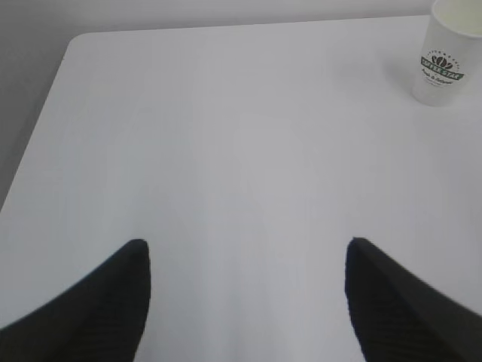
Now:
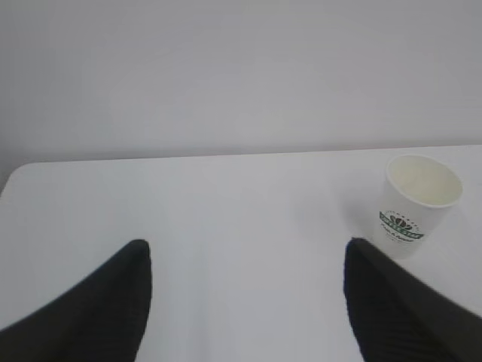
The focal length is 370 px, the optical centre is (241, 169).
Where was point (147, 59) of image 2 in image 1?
out of view
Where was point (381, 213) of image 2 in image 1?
[423, 57]
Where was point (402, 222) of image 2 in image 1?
[443, 60]
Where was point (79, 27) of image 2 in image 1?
out of view
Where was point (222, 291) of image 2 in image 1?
[266, 131]
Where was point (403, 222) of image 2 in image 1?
[444, 61]
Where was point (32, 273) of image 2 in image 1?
[100, 115]
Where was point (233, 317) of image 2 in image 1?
[277, 149]
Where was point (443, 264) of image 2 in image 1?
[480, 111]
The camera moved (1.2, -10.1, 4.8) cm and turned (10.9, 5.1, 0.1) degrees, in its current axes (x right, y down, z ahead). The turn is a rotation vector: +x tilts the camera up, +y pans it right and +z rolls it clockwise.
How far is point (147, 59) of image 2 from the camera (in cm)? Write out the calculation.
In image 1: out of view, so can't triangulate
Depth ≈ 50.8 cm
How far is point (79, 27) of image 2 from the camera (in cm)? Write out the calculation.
In image 1: out of view, so can't triangulate
Depth ≈ 46.7 cm
